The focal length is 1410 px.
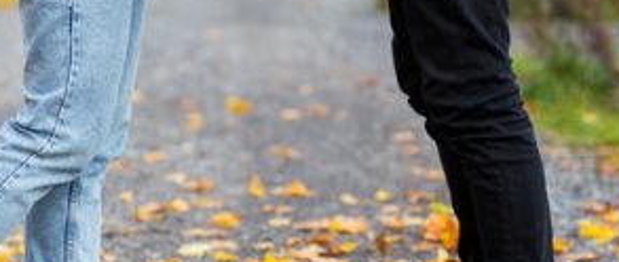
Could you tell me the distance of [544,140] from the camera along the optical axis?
660 cm

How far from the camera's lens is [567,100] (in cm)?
724

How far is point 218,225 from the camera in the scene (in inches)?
198

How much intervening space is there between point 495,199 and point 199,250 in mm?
2041

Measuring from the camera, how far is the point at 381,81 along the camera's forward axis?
28.1 ft

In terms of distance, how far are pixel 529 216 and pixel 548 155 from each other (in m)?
3.60

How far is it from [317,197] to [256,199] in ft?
0.78

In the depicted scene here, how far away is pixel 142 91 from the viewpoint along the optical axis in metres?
8.25

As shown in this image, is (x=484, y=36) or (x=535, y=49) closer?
(x=484, y=36)

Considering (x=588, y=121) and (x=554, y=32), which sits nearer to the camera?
(x=588, y=121)

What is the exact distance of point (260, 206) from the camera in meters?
5.35

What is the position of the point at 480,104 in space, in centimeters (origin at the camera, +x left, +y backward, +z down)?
(-32, -266, -5)

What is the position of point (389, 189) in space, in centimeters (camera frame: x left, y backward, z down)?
(-32, -564, 23)

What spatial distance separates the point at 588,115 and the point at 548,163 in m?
0.81

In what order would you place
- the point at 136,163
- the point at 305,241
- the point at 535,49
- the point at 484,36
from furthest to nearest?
the point at 535,49 > the point at 136,163 > the point at 305,241 > the point at 484,36

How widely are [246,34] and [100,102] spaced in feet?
27.9

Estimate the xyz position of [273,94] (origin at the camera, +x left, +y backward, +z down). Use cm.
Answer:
(21, -814, -21)

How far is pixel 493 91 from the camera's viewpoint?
267 cm

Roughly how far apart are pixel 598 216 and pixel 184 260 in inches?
62.1

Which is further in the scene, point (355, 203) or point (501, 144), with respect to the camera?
point (355, 203)

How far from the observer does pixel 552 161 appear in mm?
6137

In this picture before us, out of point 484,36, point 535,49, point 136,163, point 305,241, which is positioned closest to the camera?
point 484,36

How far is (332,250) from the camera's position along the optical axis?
460 centimetres
